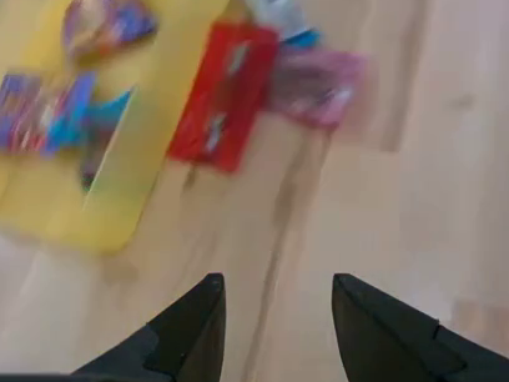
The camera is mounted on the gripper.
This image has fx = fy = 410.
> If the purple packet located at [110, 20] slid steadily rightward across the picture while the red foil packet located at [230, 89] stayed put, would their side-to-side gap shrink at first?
yes
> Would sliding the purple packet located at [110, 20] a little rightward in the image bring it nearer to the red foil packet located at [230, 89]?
yes
